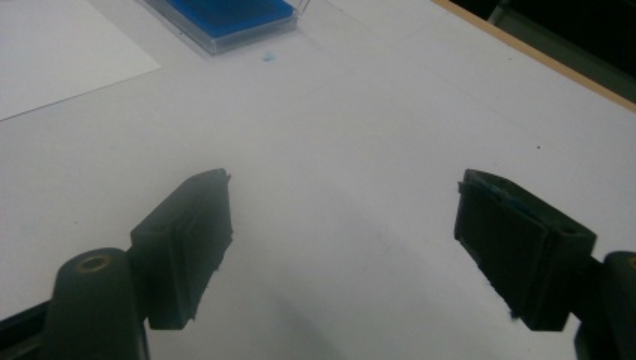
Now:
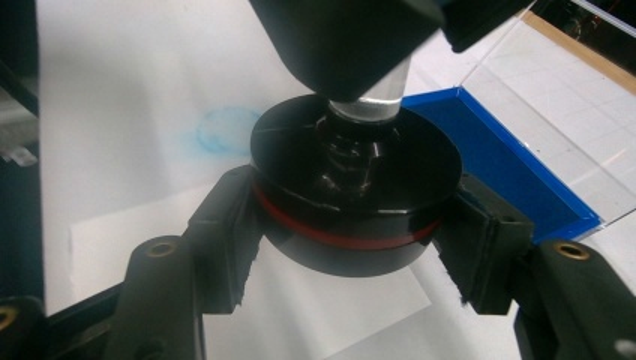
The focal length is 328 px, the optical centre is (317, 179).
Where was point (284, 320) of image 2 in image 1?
[21, 85]
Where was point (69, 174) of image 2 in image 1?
out of view
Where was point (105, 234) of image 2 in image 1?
out of view
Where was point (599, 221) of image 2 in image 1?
[292, 9]
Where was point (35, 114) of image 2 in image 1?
out of view
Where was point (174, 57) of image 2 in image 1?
out of view
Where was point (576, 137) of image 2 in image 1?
out of view
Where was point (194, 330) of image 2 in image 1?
on the gripper
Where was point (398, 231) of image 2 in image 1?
out of view
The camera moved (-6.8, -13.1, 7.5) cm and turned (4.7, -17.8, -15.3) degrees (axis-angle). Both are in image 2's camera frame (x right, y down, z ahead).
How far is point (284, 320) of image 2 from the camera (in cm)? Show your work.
Same point in image 1: (21, 85)
Lens distortion: small
Corrected for the turn = (21, 85) rotated by (-4.7, 17.8, 15.3) degrees = (196, 79)
Parallax in y = 79 - 320 = -241 px
Pixels from centre = 79 - 179 = -100 px
Depth = (focal length · move down - pixels from centre · move ahead) / parallax = (328 · (-13.1) - (-100) · 7.5) / (-241) = (-4296.8 - (-750)) / (-241) = -3546.8 / (-241) = 14.7 cm
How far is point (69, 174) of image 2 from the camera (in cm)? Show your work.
Same point in image 1: out of view, so can't triangulate
Depth ≈ 17.4 cm
